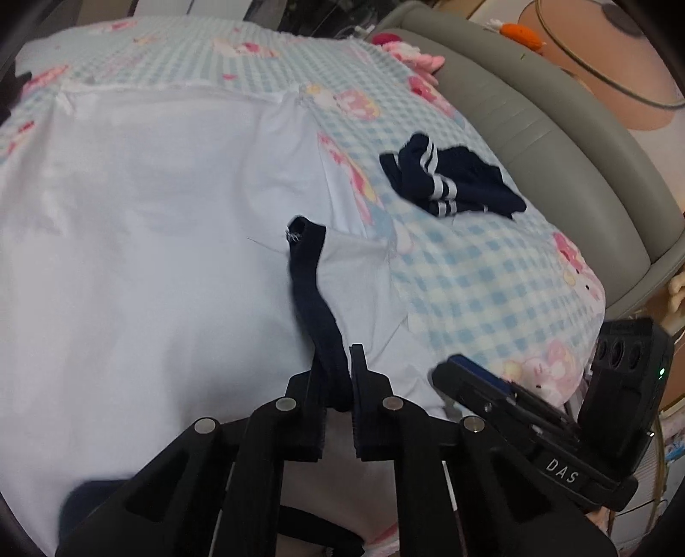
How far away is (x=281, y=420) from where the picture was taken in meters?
0.072

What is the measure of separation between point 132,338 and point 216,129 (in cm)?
22.4

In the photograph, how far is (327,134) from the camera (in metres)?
0.318

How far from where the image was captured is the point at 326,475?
0.107 metres

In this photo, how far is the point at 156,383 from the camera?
0.302ft

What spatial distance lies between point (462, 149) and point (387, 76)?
42.7cm

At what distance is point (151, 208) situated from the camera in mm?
140

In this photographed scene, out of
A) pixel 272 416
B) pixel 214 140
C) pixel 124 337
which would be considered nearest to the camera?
pixel 272 416

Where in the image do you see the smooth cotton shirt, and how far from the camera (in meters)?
(150, 239), 0.126 meters

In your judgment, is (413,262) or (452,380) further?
(413,262)

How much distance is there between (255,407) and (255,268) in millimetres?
76

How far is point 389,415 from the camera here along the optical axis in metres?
0.074

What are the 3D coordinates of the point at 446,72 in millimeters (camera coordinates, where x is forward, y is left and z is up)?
(636, -387, 740)

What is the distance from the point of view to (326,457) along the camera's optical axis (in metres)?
0.111

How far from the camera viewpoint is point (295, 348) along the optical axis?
13.1 cm

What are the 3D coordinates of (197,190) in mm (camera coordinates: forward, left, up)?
(163, 99, 68)

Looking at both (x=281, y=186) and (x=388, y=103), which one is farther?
(x=388, y=103)

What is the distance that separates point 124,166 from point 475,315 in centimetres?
34.7

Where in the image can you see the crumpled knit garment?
(453, 180)
